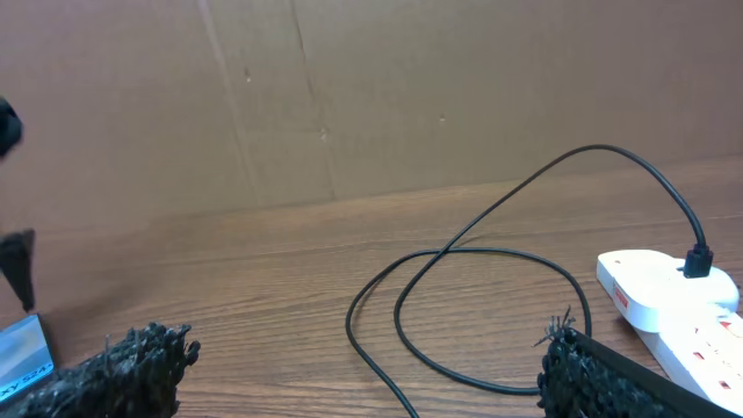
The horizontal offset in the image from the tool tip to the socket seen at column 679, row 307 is 215 millimeters right.
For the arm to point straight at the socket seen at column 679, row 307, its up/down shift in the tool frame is 99 millimeters down.
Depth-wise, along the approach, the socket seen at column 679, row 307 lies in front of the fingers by 136 millimeters.
